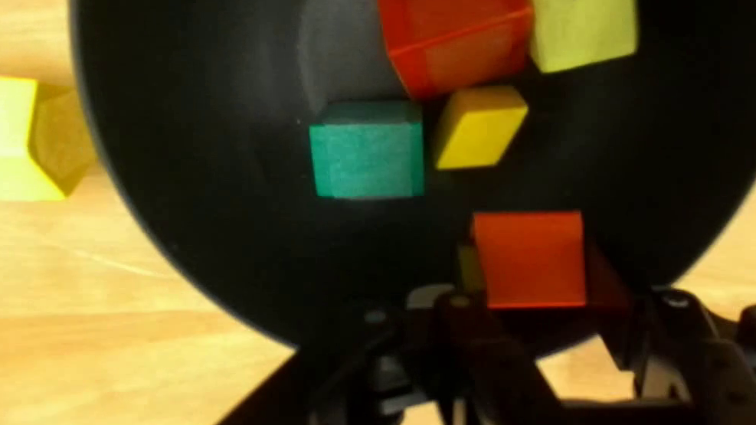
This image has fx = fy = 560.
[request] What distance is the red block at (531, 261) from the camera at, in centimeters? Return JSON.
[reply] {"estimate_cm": 16}
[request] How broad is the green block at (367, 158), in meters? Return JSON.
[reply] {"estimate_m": 0.03}
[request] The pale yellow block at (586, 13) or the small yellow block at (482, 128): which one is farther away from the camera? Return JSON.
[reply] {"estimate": "small yellow block"}
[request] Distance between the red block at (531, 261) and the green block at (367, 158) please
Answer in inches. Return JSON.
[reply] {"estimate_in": 2}
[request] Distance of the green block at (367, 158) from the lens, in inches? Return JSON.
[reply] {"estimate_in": 7}
